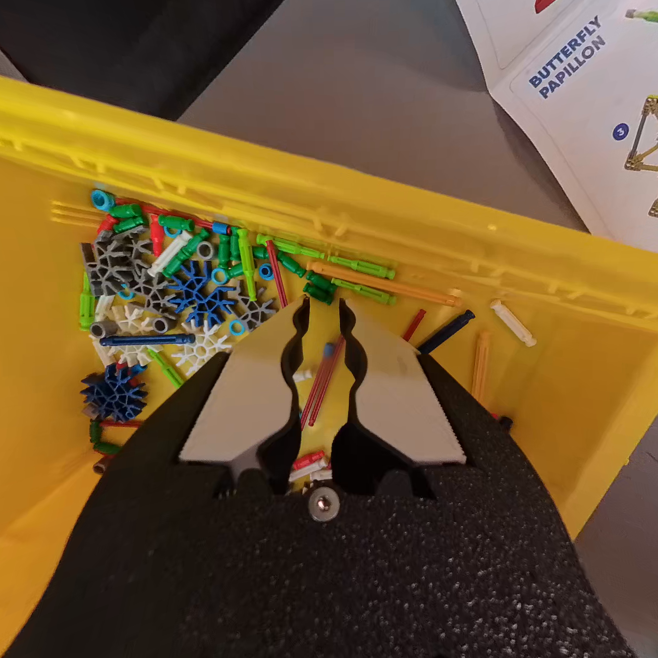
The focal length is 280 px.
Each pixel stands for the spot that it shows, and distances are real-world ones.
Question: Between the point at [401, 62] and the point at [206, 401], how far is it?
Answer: Around 17.0 cm, point to point.

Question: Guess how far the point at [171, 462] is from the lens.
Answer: Approximately 6.3 cm.

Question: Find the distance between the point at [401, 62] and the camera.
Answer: The camera is 13.0 cm from the point at [401, 62].

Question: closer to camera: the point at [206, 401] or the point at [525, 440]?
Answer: The point at [206, 401] is closest.

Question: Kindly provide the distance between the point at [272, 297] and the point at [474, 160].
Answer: That's roughly 12.7 cm.

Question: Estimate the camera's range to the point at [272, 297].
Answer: Looks like 15.9 cm.

